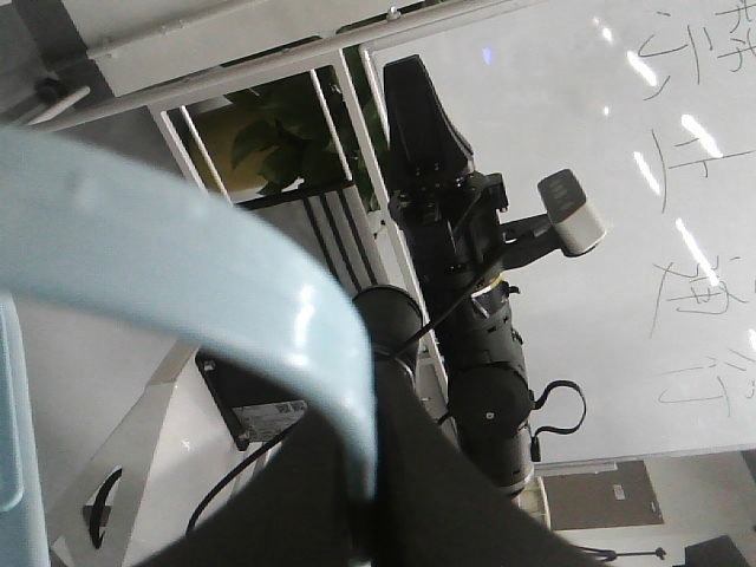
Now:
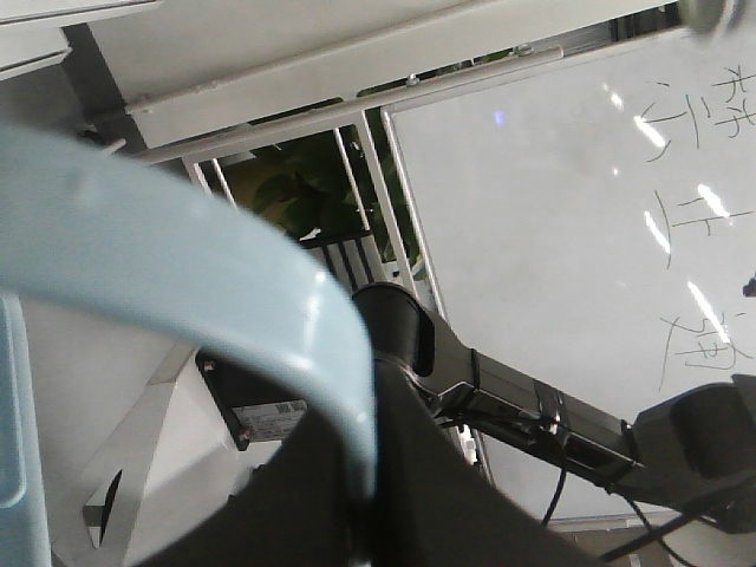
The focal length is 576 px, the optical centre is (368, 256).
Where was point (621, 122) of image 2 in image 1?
[619, 56]
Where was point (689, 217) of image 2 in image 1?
[685, 159]
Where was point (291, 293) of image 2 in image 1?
moved
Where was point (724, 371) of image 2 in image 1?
[716, 316]
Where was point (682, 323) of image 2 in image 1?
[675, 268]
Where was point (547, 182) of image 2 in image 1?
[538, 124]
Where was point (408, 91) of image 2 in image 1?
[388, 26]
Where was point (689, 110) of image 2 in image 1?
[690, 42]
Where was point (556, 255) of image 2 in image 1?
hidden
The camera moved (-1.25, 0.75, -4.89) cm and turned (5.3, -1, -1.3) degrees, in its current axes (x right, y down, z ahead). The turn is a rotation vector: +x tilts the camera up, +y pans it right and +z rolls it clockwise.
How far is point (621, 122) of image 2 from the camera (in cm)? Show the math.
In image 1: (619, 56)
Lens distortion: small
With the camera's turn undone = (619, 56) rotated by (-5.3, 1, 1.3) degrees = (628, 118)
Parallax in x = 628 − 621 = 7 px, too small to triangulate
Depth ≈ 103.8 cm
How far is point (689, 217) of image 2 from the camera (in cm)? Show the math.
In image 1: (685, 159)
Lens distortion: small
With the camera's turn undone = (685, 159) rotated by (-5.3, 1, 1.3) degrees = (696, 220)
Parallax in x = 696 − 689 = 7 px, too small to triangulate
Depth ≈ 108.0 cm
